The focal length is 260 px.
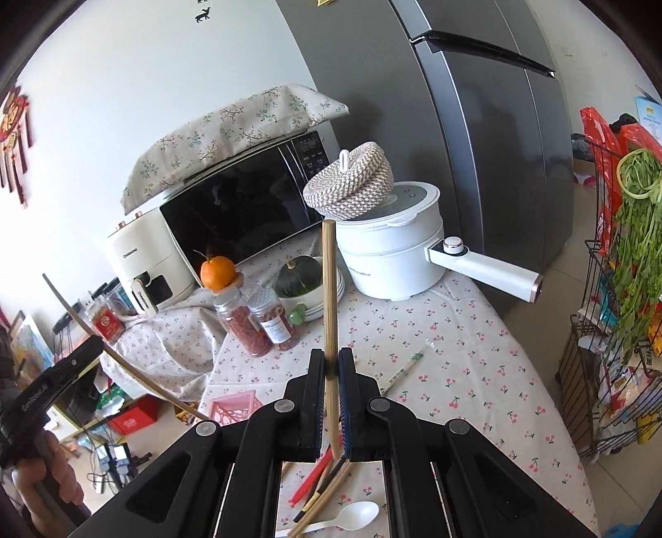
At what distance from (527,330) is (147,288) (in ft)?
3.74

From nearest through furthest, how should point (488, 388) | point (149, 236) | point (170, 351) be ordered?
point (488, 388) < point (149, 236) < point (170, 351)

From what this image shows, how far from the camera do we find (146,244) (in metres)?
0.56

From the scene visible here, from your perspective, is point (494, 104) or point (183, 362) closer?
point (494, 104)

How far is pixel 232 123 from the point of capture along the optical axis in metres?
0.46

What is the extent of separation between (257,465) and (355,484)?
0.28 metres

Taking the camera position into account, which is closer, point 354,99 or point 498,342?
point 498,342

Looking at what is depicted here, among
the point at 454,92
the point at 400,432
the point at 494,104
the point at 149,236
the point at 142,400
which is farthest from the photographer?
the point at 142,400

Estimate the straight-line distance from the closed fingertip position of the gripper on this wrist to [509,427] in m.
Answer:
0.27

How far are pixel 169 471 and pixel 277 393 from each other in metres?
0.39

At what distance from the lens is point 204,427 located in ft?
0.21

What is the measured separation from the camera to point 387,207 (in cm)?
44.2

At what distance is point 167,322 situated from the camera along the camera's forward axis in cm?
62.5

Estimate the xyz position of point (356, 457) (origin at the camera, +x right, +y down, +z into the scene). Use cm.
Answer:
(0.7, 5.1, 6.6)

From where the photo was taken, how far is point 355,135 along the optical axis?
0.73 meters

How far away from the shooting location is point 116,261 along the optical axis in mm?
537

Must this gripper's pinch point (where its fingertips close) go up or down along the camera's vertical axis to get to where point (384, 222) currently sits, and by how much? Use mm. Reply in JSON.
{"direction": "up", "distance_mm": 145}

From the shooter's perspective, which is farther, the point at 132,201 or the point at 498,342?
the point at 132,201

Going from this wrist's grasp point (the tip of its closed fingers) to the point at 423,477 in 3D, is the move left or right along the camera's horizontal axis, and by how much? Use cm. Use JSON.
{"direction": "right", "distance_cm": 2.1}

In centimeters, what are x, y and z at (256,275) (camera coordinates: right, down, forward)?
(-21.3, -4.3, 68.6)

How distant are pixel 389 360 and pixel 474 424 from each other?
0.17 m

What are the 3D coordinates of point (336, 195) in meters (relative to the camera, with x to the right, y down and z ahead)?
(0.005, -0.153, 0.386)

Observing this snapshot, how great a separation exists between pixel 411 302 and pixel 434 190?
0.741ft

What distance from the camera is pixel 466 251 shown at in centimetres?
37.3

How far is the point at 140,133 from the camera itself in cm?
59.1

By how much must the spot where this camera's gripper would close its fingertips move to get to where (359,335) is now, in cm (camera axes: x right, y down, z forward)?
(4.8, 4.6, 33.7)

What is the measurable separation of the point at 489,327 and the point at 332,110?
575 millimetres
